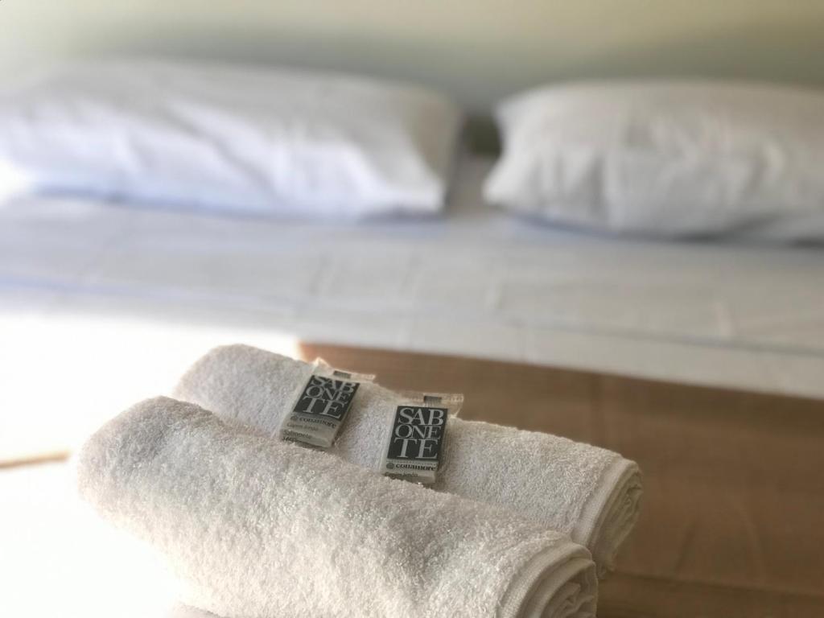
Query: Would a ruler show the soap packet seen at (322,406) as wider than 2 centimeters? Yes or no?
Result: Yes.
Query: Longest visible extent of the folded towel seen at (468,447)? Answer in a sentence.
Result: Judging from the image, the folded towel seen at (468,447) is about 31.7 centimeters long.
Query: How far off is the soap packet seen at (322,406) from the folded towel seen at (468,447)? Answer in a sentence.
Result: The estimated distance from the soap packet seen at (322,406) to the folded towel seen at (468,447) is 10.6 centimeters.
